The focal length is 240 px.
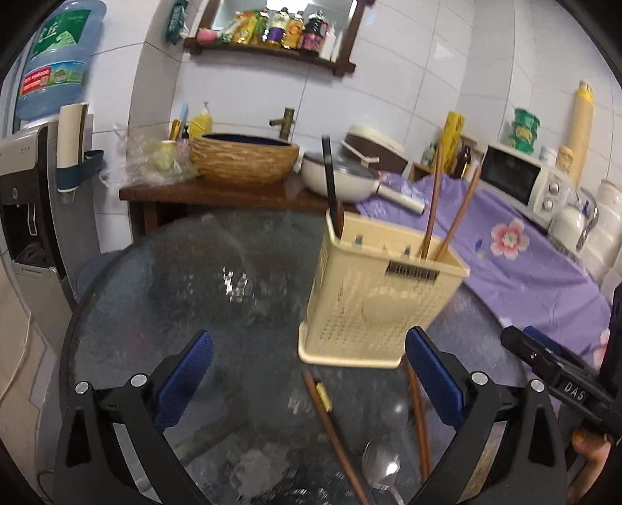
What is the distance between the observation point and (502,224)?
0.664 m

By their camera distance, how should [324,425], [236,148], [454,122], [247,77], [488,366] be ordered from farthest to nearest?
[454,122], [247,77], [236,148], [488,366], [324,425]

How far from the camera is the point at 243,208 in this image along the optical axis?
58.5 centimetres

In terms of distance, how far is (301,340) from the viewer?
273 mm

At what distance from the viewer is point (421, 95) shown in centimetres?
95.5

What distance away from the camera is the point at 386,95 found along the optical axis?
0.939m

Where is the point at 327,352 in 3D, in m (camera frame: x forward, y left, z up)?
(0.252, -0.019, -0.101)

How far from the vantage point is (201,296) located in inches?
11.92

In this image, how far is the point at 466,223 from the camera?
0.795 metres

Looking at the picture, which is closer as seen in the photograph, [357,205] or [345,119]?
[357,205]

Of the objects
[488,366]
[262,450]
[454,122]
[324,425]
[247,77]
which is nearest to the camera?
[262,450]

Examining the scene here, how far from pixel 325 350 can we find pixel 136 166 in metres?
0.742

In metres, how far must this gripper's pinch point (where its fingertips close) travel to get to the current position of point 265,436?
0.138

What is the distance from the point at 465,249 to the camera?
694 millimetres

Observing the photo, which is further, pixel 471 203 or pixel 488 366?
pixel 471 203

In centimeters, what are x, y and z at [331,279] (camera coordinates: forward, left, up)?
(19.2, -1.7, -1.5)

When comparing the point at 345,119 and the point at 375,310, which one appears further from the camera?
the point at 345,119

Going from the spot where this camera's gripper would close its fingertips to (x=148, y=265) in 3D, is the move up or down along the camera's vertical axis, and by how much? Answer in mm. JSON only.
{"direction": "up", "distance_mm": 28}

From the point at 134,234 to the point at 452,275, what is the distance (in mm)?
923

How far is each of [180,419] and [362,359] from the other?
21.1 cm

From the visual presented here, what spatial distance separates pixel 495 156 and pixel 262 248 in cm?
106.1

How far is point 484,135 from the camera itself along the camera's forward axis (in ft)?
2.813

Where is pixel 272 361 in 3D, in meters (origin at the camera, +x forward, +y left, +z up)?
(0.248, 0.043, -0.111)

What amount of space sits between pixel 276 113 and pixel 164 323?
99.7 cm

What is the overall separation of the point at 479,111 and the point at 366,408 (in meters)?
1.438

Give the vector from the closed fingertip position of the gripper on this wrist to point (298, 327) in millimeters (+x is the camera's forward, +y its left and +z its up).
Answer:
(170, 16, -50)

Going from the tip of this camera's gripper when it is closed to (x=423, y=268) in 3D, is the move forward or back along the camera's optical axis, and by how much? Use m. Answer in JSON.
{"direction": "forward", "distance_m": 0.054}
